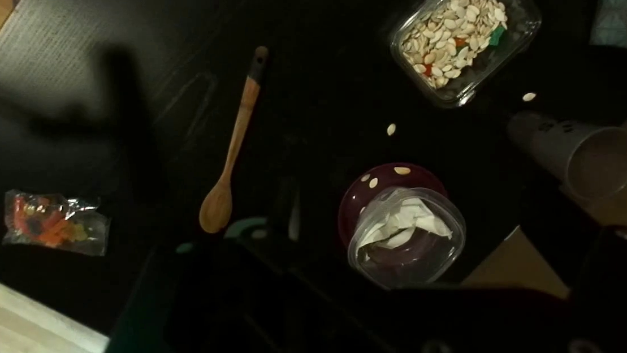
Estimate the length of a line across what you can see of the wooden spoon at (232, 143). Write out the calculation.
Real size ≈ 29.5 cm
Edge pixels: (210, 232), (256, 49)
Apparent size = sqrt((256 - 210)^2 + (232 - 49)^2) = 189 px
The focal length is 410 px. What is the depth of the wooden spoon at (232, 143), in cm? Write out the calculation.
Depth = focal length * real size / apparent size = 410 * 29.5 / 189 = 64.0 cm
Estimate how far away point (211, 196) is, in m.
0.638
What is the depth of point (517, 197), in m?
0.715
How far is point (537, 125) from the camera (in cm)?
59.8
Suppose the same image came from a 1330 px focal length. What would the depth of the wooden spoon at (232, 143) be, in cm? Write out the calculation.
Depth = focal length * real size / apparent size = 1330 * 29.5 / 189 = 207.6 cm
